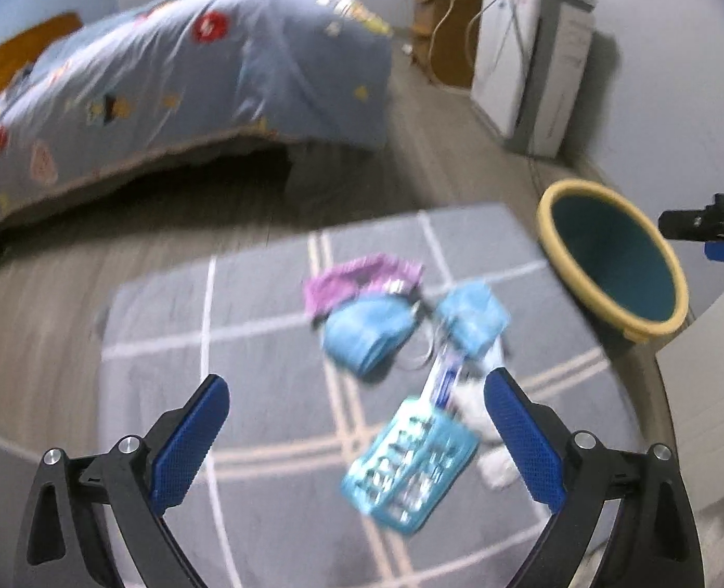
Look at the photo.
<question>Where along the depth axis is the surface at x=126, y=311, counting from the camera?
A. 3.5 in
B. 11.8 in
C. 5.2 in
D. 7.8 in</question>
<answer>B.</answer>
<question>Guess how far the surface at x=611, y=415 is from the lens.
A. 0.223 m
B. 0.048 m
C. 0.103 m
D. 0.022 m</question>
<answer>A.</answer>
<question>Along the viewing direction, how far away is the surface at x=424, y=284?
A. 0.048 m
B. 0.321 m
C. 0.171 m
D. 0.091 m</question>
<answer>B.</answer>
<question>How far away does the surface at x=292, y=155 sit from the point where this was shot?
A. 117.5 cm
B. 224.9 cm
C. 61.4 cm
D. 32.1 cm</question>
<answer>C.</answer>
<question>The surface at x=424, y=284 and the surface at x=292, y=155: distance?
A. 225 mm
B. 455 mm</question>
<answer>B.</answer>
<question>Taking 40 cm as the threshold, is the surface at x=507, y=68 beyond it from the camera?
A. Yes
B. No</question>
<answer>A.</answer>
